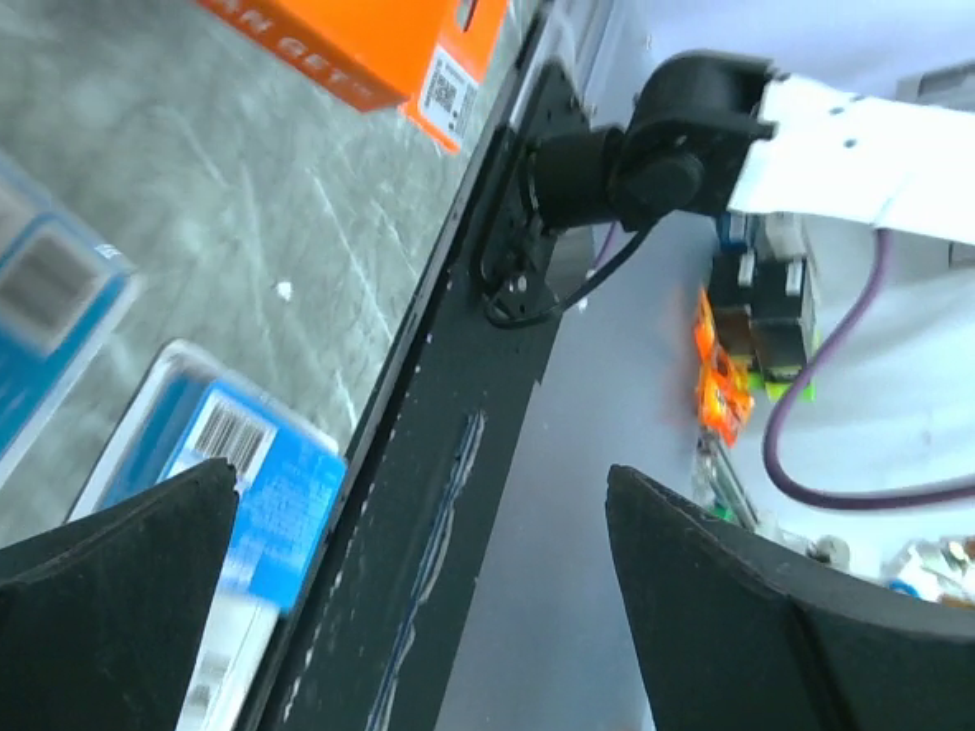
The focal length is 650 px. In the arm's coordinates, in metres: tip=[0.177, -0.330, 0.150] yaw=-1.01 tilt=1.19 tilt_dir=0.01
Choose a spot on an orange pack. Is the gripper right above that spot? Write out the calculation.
Orange pack: pixel (378, 53)
Spot straight below the gripper: (132, 454)
Error right in the image ≈ -0.009 m (measured parallel to the ground, though from here the point appears right of the landing spot)
Error up in the image ≈ 0.099 m
Image right, in the arm's axes = (cos(yaw), sin(yaw)) = (cos(-1.01), sin(-1.01)) = (0.532, -0.847)
Image up, in the arm's axes = (-sin(yaw), cos(yaw)) = (0.847, 0.532)
Move = error right × image right + error up × image up = -0.009 × (0.532, -0.847) + 0.099 × (0.847, 0.532) = (0.079, 0.060) m
Target = tip + move = (0.177, -0.330) + (0.079, 0.060) = (0.256, -0.270) m
Length of the move = √(0.079² + 0.060²) = 0.099 m
Lined up (within 0.02 m)? 0.099 ≥ 0.02, so no
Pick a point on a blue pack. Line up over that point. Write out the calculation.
Blue pack: pixel (23, 292)
Spot straight below the gripper: (132, 454)
Error right in the image ≈ -0.044 m
Error up in the image ≈ 0.051 m
Image right, in the arm's axes = (cos(yaw), sin(yaw)) = (cos(-1.01), sin(-1.01)) = (0.532, -0.847)
Image up, in the arm's axes = (-sin(yaw), cos(yaw)) = (0.847, 0.532)
Move = error right × image right + error up × image up = -0.044 × (0.532, -0.847) + 0.051 × (0.847, 0.532) = (0.020, 0.064) m
Target = tip + move = (0.177, -0.330) + (0.020, 0.064) = (0.197, -0.266) m
Length of the move = √(0.020² + 0.064²) = 0.067 m
Lined up already (within 0.02 m)? 0.067 ≥ 0.02, so no
